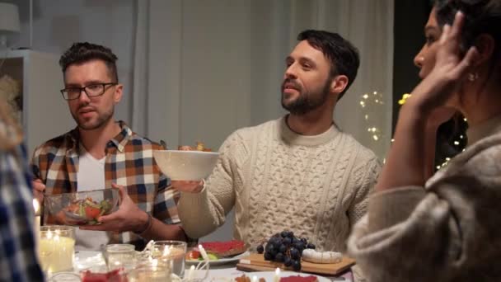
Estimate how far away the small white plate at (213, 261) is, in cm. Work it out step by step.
Opposite edges: (186, 262), (249, 253)
Physical size ≈ 19.1 cm
Size in pixels = √((249 - 186)² + (262 - 253)²) = 64 px
Focal length ≈ 580 px
Distance = focal length × physical size / size in pixels = 580 × 19.1 / 64 = 173.1 cm
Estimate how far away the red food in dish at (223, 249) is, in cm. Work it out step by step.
Opposite edges: (205, 249), (245, 246)
Physical size ≈ 12.7 cm
Size in pixels = √((245 - 205)² + (249 - 246)²) = 40 px
Distance = focal length × physical size / size in pixels = 580 × 12.7 / 40 = 184.2 cm
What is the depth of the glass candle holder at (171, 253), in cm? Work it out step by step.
Opposite edges: (179, 240), (179, 276)
Physical size ≈ 9.3 cm
Size in pixels = 276 - 240 = 36 px
Distance = focal length × physical size / size in pixels = 580 × 9.3 / 36 = 149.8 cm
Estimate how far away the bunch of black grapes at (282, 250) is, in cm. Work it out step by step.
Opposite edges: (257, 247), (300, 269)
Physical size ≈ 14.2 cm
Size in pixels = √((300 - 257)² + (269 - 247)²) = 48 px
Distance = focal length × physical size / size in pixels = 580 × 14.2 / 48 = 171.6 cm
